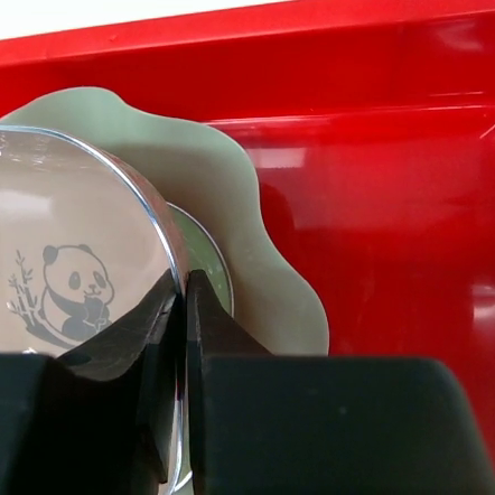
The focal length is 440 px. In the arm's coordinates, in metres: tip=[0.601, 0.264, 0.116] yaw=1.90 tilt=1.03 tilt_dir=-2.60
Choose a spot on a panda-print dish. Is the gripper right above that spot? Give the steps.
Panda-print dish: pixel (9, 237)
Spot straight below the gripper: (216, 279)
Gap right in the picture ≈ -0.083 m
Gap up in the picture ≈ 0.018 m
Picture right, in the arm's axes = (cos(yaw), sin(yaw)) = (cos(1.90), sin(1.90)) = (-0.323, 0.946)
Picture up, in the arm's axes = (-sin(yaw), cos(yaw)) = (-0.946, -0.323)
Move = gap right × picture right + gap up × picture up = -0.083 × (-0.323, 0.946) + 0.018 × (-0.946, -0.323) = (0.010, -0.084) m
Target = tip + move = (0.601, 0.264) + (0.010, -0.084) = (0.611, 0.180) m
Length of the move = √(0.010² + (-0.084)²) = 0.085 m
Lined up (within 0.02 m)? 0.085 ≥ 0.02, so no
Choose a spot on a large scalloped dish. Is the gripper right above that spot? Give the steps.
Large scalloped dish: pixel (201, 170)
Spot straight below the gripper: (216, 279)
Gap right in the picture ≈ -0.004 m
Gap up in the picture ≈ 0.045 m
Picture right, in the arm's axes = (cos(yaw), sin(yaw)) = (cos(1.90), sin(1.90)) = (-0.323, 0.946)
Picture up, in the arm's axes = (-sin(yaw), cos(yaw)) = (-0.946, -0.323)
Move = gap right × picture right + gap up × picture up = -0.004 × (-0.323, 0.946) + 0.045 × (-0.946, -0.323) = (-0.041, -0.018) m
Target = tip + move = (0.601, 0.264) + (-0.041, -0.018) = (0.560, 0.246) m
Length of the move = √((-0.041)² + (-0.018)²) = 0.045 m
Lined up (within 0.02 m)? 0.045 ≥ 0.02, so no
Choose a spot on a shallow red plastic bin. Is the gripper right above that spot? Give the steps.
Shallow red plastic bin: pixel (388, 111)
Spot straight below the gripper: (216, 279)
Gap right in the picture ≈ 0.072 m
Gap up in the picture ≈ 0.080 m
Picture right, in the arm's axes = (cos(yaw), sin(yaw)) = (cos(1.90), sin(1.90)) = (-0.323, 0.946)
Picture up, in the arm's axes = (-sin(yaw), cos(yaw)) = (-0.946, -0.323)
Move = gap right × picture right + gap up × picture up = 0.072 × (-0.323, 0.946) + 0.080 × (-0.946, -0.323) = (-0.099, 0.042) m
Target = tip + move = (0.601, 0.264) + (-0.099, 0.042) = (0.502, 0.306) m
Length of the move = √((-0.099)² + 0.042²) = 0.108 m
Lined up (within 0.02 m)? 0.108 ≥ 0.02, so no
